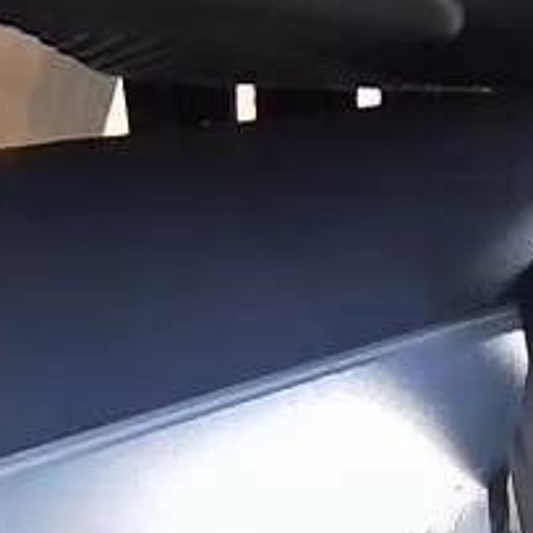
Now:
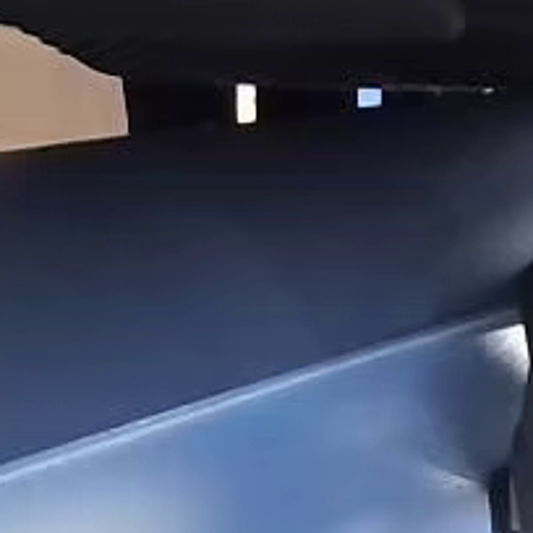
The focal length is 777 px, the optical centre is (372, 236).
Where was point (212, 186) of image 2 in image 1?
on the gripper
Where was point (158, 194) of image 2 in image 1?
on the gripper
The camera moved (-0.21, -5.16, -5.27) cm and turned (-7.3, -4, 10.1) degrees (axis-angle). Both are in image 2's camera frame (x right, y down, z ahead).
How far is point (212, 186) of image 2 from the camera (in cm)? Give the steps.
Same point in image 1: it moves with the camera, so can't triangulate
Depth ≈ 8.7 cm
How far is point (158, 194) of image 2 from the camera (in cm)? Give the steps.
Same point in image 1: it moves with the camera, so can't triangulate
Depth ≈ 8.7 cm
